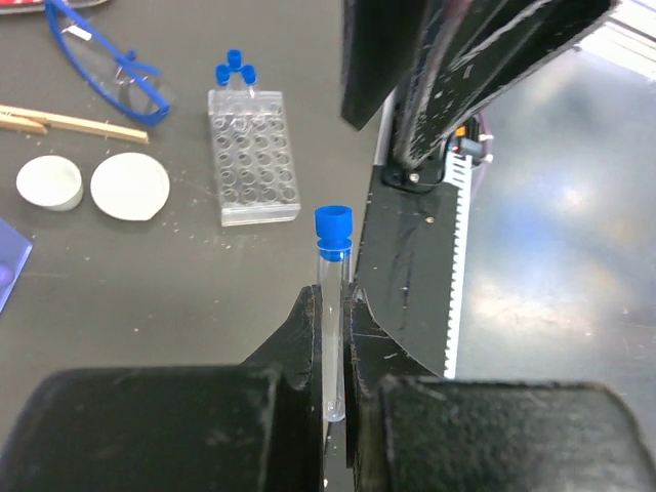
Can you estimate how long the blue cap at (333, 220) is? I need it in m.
0.019 m
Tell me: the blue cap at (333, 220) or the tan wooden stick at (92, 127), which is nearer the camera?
the blue cap
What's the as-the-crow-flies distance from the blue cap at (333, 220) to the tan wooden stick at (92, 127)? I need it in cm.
35.4 cm
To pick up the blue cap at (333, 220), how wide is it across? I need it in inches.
0.5 in
